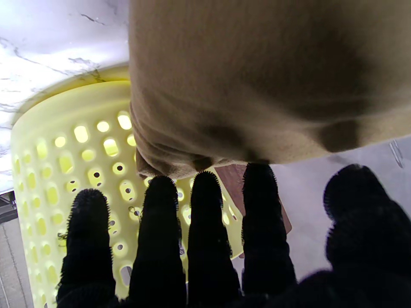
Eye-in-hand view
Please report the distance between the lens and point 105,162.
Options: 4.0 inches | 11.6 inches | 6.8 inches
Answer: 6.8 inches
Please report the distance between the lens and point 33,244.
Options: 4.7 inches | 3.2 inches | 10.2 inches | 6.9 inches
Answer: 6.9 inches
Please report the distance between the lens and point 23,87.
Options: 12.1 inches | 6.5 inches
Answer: 6.5 inches
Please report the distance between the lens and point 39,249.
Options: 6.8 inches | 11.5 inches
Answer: 6.8 inches
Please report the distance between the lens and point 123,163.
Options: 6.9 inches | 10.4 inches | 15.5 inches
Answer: 6.9 inches
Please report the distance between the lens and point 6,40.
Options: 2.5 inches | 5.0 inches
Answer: 5.0 inches
